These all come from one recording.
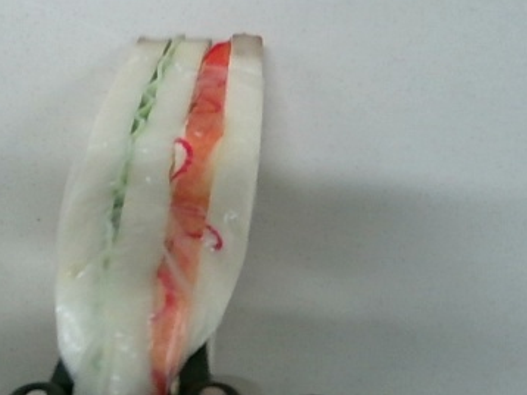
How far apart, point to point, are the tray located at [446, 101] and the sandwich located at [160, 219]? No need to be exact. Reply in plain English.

Somewhere around 5 inches.

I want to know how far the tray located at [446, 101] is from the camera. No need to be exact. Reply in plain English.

That's 9 inches.

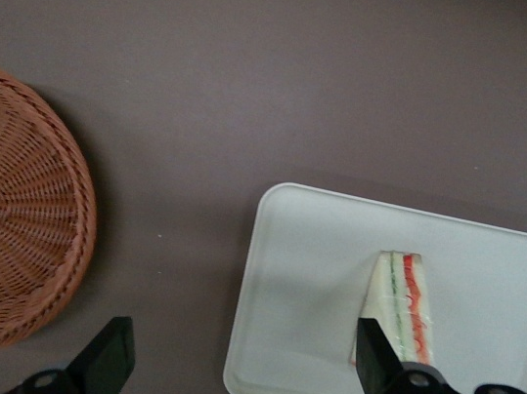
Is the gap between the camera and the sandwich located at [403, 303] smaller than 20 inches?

yep

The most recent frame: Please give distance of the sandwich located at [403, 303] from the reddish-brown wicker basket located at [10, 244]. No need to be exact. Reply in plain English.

The distance is about 17 inches.

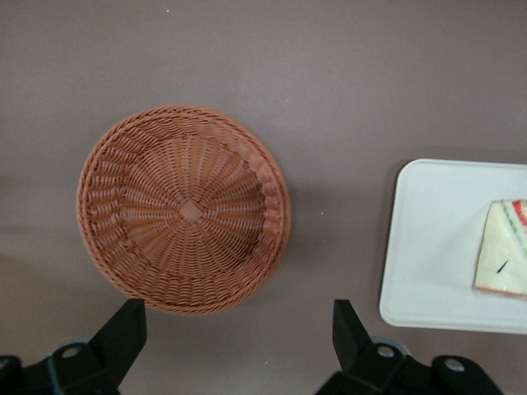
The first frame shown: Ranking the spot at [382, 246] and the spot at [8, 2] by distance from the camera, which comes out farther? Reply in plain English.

The spot at [382, 246] is farther.

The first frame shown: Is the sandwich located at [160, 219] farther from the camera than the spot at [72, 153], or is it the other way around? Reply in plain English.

It would be the spot at [72, 153].

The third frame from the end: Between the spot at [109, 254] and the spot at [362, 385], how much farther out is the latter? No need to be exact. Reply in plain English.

It's 4 inches deeper.

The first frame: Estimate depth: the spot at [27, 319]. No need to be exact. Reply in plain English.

About 9 inches.

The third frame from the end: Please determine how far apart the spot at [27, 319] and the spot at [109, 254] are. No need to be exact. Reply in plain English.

Close to 4 inches.

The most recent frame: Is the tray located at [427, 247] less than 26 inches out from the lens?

yep

